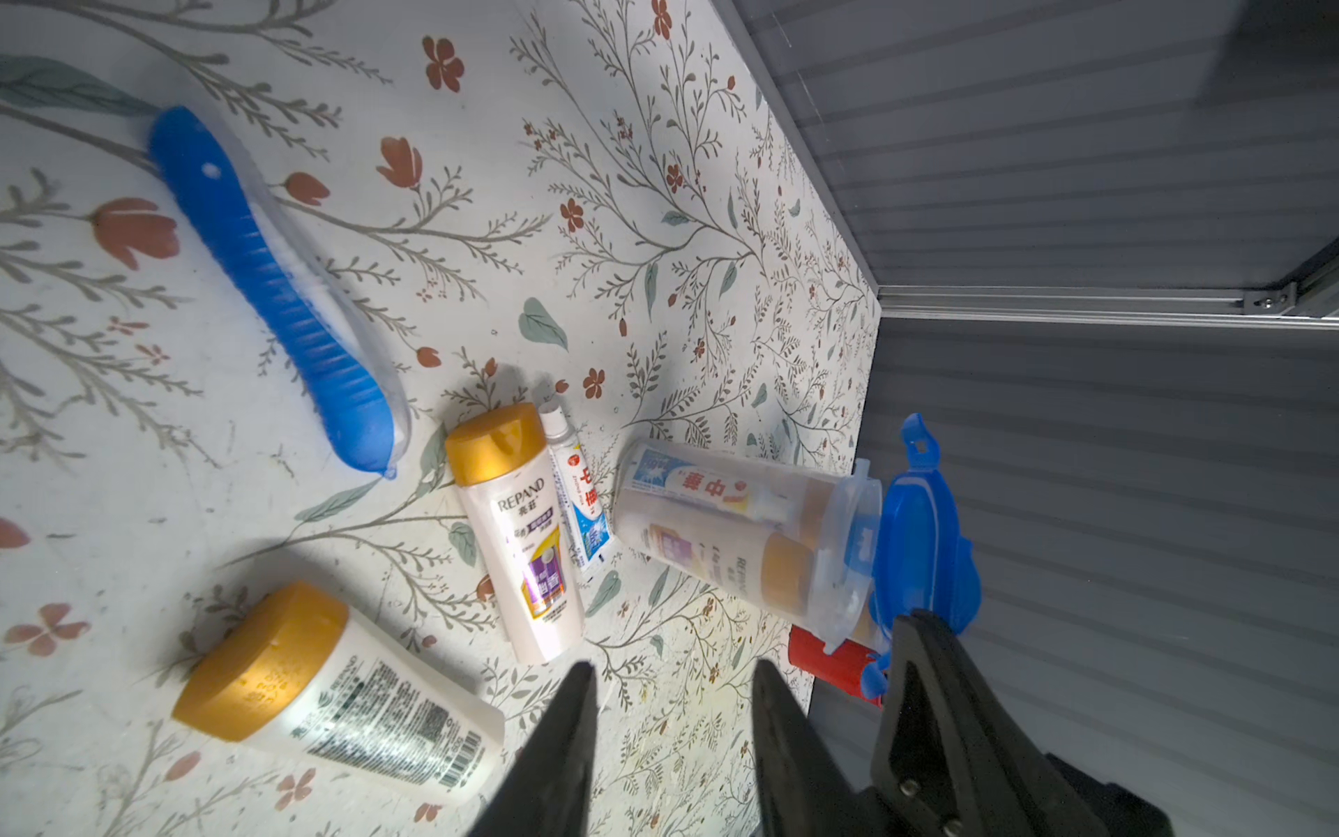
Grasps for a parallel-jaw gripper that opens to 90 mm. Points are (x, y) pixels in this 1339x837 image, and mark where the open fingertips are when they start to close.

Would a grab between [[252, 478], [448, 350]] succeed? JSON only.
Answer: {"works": true}

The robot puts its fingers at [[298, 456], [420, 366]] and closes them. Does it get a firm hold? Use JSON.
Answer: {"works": true}

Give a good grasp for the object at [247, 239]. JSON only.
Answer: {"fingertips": [[208, 411], [440, 329]]}

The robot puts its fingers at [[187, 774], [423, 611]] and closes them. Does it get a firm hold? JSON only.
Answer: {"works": true}

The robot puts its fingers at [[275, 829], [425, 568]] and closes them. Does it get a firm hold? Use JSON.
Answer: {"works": true}

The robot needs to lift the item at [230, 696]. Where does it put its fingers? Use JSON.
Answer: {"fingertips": [[307, 788], [432, 623]]}

